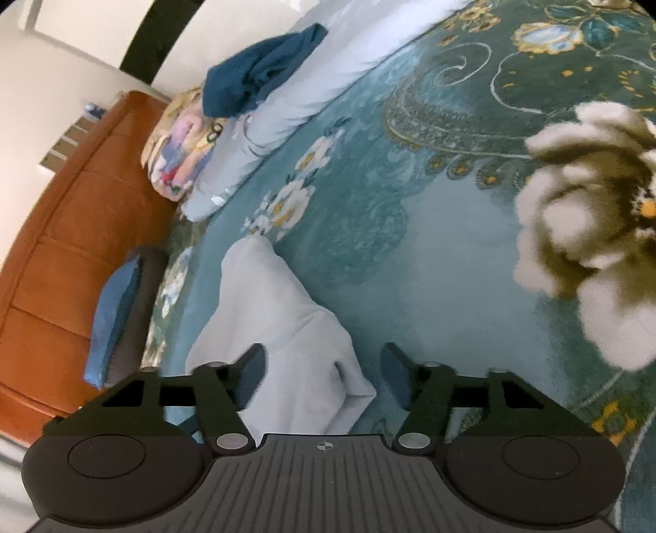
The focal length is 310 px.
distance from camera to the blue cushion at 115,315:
71 cm
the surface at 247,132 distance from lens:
51 cm
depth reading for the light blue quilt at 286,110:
44 cm
